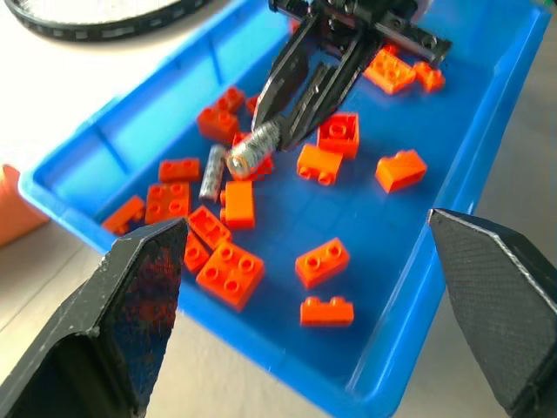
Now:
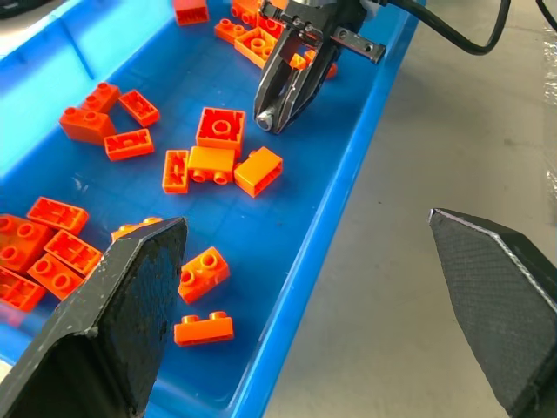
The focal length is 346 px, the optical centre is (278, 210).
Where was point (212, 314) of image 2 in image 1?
[333, 300]
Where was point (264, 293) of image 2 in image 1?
[379, 286]
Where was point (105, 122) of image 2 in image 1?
[235, 122]
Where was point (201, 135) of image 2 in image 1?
[322, 136]
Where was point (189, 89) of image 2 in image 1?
hidden
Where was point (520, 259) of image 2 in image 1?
on the gripper
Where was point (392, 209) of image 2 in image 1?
[507, 219]
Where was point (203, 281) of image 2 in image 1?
[327, 269]
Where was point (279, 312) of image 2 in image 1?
[417, 297]
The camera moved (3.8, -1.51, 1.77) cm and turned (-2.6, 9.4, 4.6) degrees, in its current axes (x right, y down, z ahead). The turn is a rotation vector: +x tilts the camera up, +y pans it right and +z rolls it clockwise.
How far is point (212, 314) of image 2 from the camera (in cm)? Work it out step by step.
In image 1: (333, 300)
Lens distortion: small
With the camera's turn undone = (333, 300) rotated by (2.6, -9.4, -4.6) degrees = (282, 280)
Shift in x = 282 - 212 = 70 px
Pixels from centre = 282 - 278 = 4 px
Depth = (focal length × move right - pixels from centre × move ahead) / shift = (346 × 3.8 - 4 × 1.77) / 70 = (1314.8 - 7.08) / 70 = 1307.72 / 70 = 18.7 cm
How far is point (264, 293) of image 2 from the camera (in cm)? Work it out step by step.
In image 1: (379, 286)
Lens distortion: small
With the camera's turn undone = (379, 286) rotated by (2.6, -9.4, -4.6) degrees = (324, 262)
Shift in x = 324 - 264 = 60 px
Pixels from centre = 324 - 278 = 46 px
Depth = (focal length × move right - pixels from centre × move ahead) / shift = (346 × 3.8 - 46 × 1.77) / 60 = (1314.8 - 81.42) / 60 = 1233.38 / 60 = 20.6 cm
